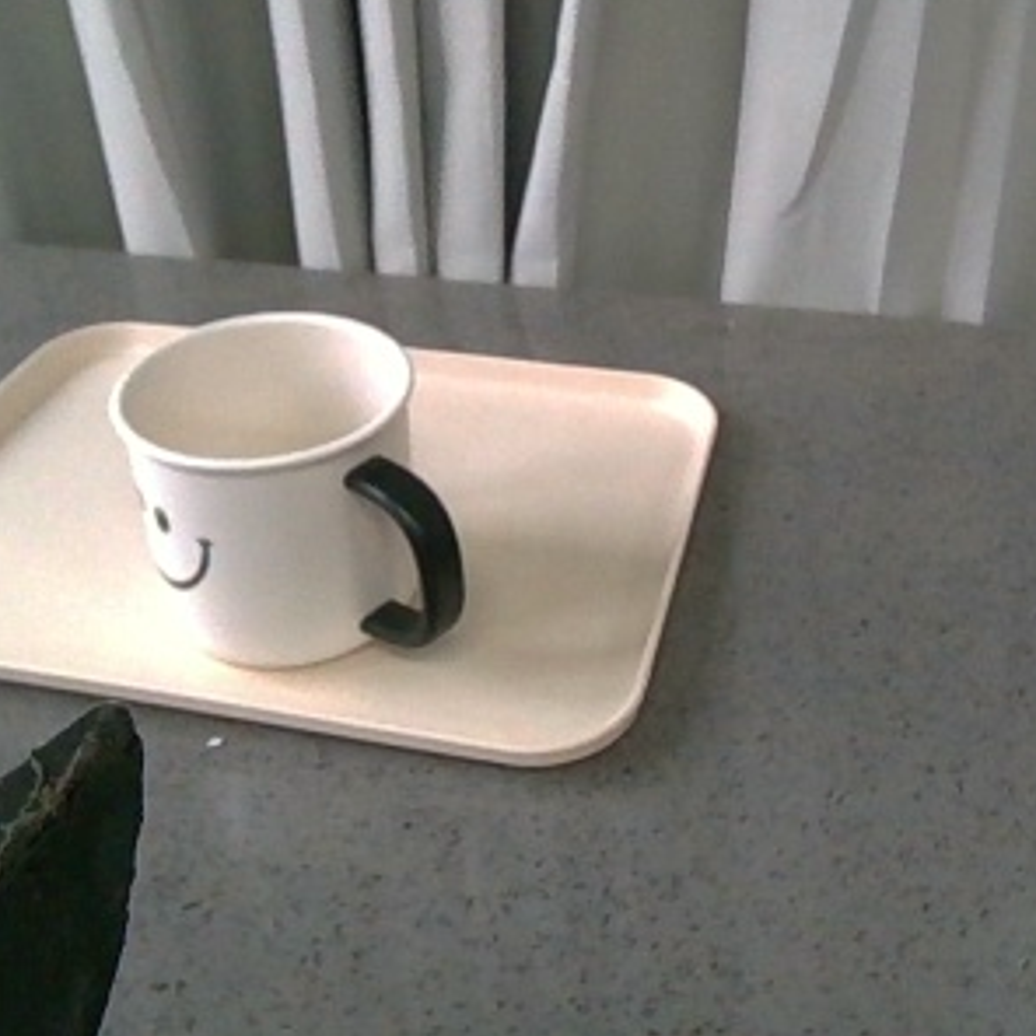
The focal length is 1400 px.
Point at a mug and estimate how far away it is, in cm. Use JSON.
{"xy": [299, 530], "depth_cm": 41.8}
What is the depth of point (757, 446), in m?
0.578
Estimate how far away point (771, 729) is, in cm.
43.8
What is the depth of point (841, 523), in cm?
53.1
